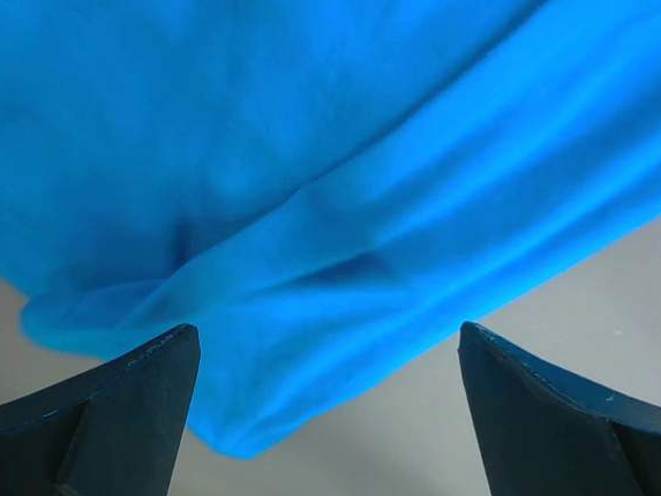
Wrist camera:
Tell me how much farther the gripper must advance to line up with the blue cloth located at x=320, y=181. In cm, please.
~4.3 cm.

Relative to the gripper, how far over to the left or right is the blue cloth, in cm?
0.3 cm to the left.

